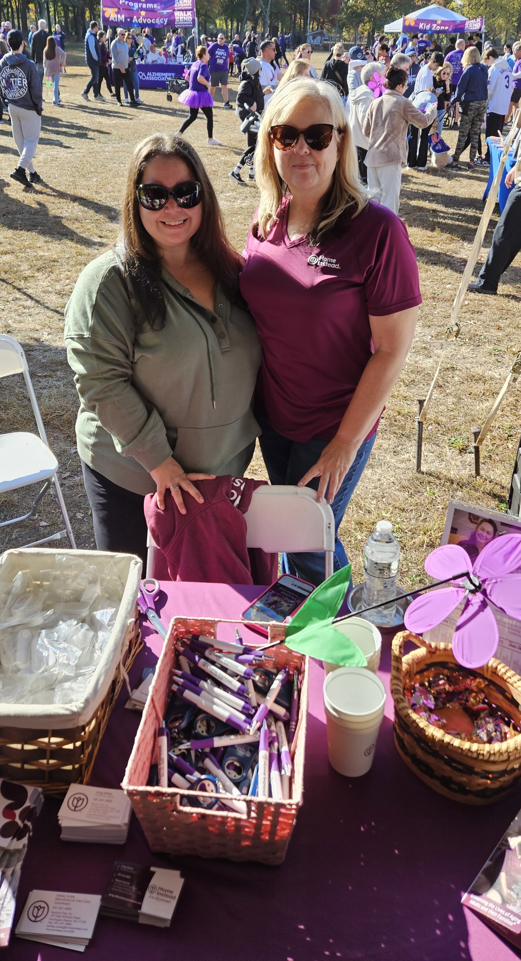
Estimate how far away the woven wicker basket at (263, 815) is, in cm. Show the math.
Edges: (213, 618), (213, 858)
Actual size across the view: about 34.8 cm
Apparent size = 858 - 618 = 240 px
Focal length: about 610 px
Depth = focal length * actual size / apparent size = 610 * 34.8 / 240 = 88.5 cm
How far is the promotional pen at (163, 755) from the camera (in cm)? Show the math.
Edges: (163, 723), (163, 786)
Actual size across the view: about 10.1 cm
Apparent size = 786 - 723 = 63 px
Depth = focal length * actual size / apparent size = 610 * 10.1 / 63 = 97.8 cm
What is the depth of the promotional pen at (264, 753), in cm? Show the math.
Edges: (263, 719), (263, 797)
Actual size across the view: about 12.3 cm
Apparent size = 797 - 719 = 78 px
Depth = focal length * actual size / apparent size = 610 * 12.3 / 78 = 96.2 cm
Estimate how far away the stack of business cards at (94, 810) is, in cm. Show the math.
Edges: (58, 813), (131, 813)
Actual size across the view: about 11.6 cm
Apparent size = 131 - 58 = 73 px
Depth = focal length * actual size / apparent size = 610 * 11.6 / 73 = 96.9 cm
